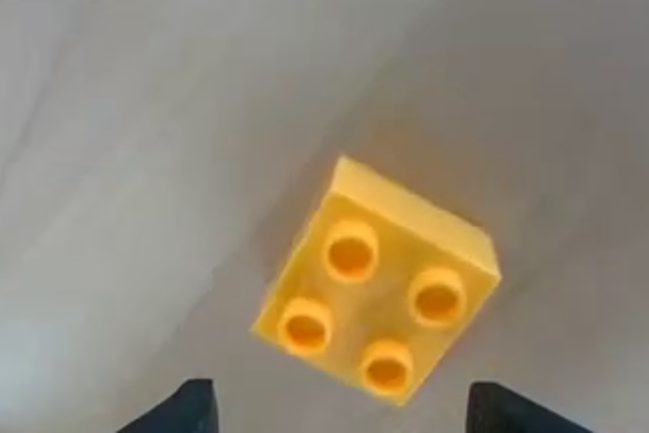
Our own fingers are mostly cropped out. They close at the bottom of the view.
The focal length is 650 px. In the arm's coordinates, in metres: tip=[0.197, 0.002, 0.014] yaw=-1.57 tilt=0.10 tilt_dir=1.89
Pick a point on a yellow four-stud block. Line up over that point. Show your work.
Yellow four-stud block: at (377, 309)
Going straight down, the gripper lands at: (342, 387)
Error right in the image ~ 0.006 m
Error up in the image ~ 0.016 m
Image right, in the arm's axes = (cos(yaw), sin(yaw)) = (cos(-1.57), sin(-1.57)) = (0.001, -1.000)
Image up, in the arm's axes = (-sin(yaw), cos(yaw)) = (1.000, 0.001)
Move = error right * image right + error up * image up = 0.006 * (0.001, -1.000) + 0.016 * (1.000, 0.001) = (0.016, -0.006) m
Goal = tip + move = (0.197, 0.002) + (0.016, -0.006) = (0.213, -0.004) m
Distance to move = sqrt(0.016**2 + (-0.006)**2) = 0.017 m
Lined up before moving (within 0.02 m)? 0.017 < 0.02, so yes
